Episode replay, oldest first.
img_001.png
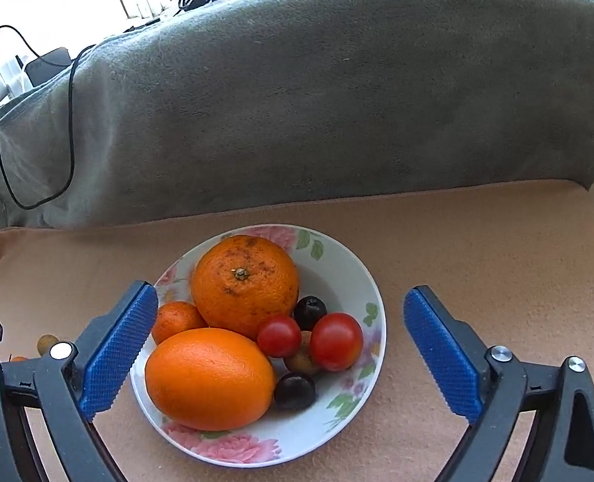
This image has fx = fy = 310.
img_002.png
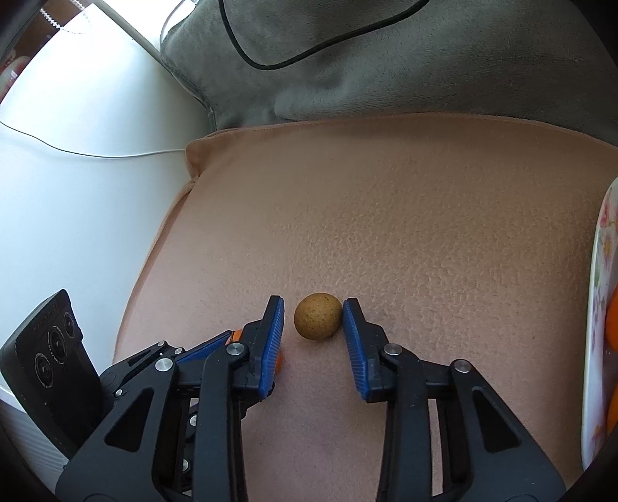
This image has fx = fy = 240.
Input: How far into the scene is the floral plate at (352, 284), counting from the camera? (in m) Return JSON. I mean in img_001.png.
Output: {"value_m": 0.206}
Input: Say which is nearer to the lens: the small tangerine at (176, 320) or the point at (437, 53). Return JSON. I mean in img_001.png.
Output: {"value": "point at (437, 53)"}
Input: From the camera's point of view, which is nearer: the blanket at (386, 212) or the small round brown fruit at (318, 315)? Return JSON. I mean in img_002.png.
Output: {"value": "small round brown fruit"}
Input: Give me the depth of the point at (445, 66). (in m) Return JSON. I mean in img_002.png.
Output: {"value_m": 0.095}
